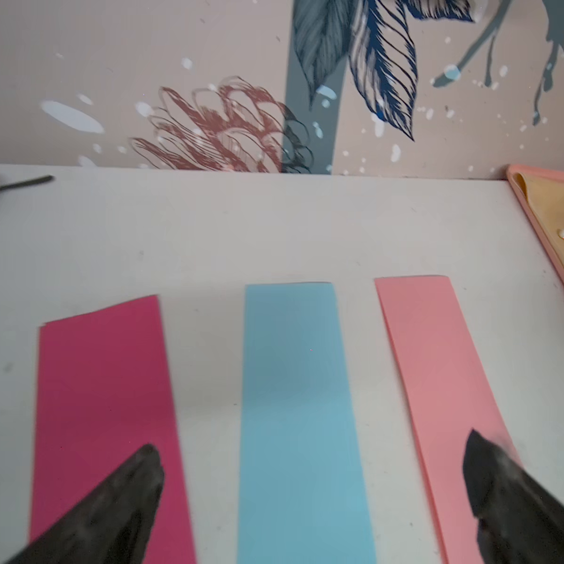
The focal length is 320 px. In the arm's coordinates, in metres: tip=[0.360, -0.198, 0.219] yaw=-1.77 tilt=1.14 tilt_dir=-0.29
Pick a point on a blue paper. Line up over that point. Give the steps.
Blue paper: at (294, 380)
Where the gripper would land: (267, 509)
Error right in the image ≈ 0.018 m
Error up in the image ≈ 0.099 m
Image right, in the arm's axes = (cos(yaw), sin(yaw)) = (cos(-1.77), sin(-1.77)) = (-0.198, -0.980)
Image up, in the arm's axes = (-sin(yaw), cos(yaw)) = (0.980, -0.198)
Move = error right · image right + error up · image up = 0.018 · (-0.198, -0.980) + 0.099 · (0.980, -0.198) = (0.093, -0.037) m
Target = tip + move = (0.360, -0.198) + (0.093, -0.037) = (0.453, -0.235) m
Length of the move = √(0.093² + (-0.037)²) = 0.100 m
Lined up before the move (within 0.02 m)? 0.100 ≥ 0.02, so no
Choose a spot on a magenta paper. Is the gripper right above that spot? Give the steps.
Magenta paper: at (99, 390)
Where the gripper would land: (267, 509)
Error right in the image ≈ -0.157 m
Error up in the image ≈ 0.081 m
Image right, in the arm's axes = (cos(yaw), sin(yaw)) = (cos(-1.77), sin(-1.77)) = (-0.198, -0.980)
Image up, in the arm's axes = (-sin(yaw), cos(yaw)) = (0.980, -0.198)
Move = error right · image right + error up · image up = -0.157 · (-0.198, -0.980) + 0.081 · (0.980, -0.198) = (0.110, 0.138) m
Target = tip + move = (0.360, -0.198) + (0.110, 0.138) = (0.470, -0.060) m
Length of the move = √(0.110² + 0.138²) = 0.176 m
Lined up (within 0.02 m)? 0.176 ≥ 0.02, so no
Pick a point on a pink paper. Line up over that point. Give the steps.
Pink paper: at (431, 351)
Where the gripper would land: (267, 509)
Error right in the image ≈ 0.174 m
Error up in the image ≈ 0.141 m
Image right, in the arm's axes = (cos(yaw), sin(yaw)) = (cos(-1.77), sin(-1.77)) = (-0.198, -0.980)
Image up, in the arm's axes = (-sin(yaw), cos(yaw)) = (0.980, -0.198)
Move = error right · image right + error up · image up = 0.174 · (-0.198, -0.980) + 0.141 · (0.980, -0.198) = (0.104, -0.198) m
Target = tip + move = (0.360, -0.198) + (0.104, -0.198) = (0.464, -0.396) m
Length of the move = √(0.104² + (-0.198)²) = 0.224 m
Lined up before the move (within 0.02 m)? 0.224 ≥ 0.02, so no
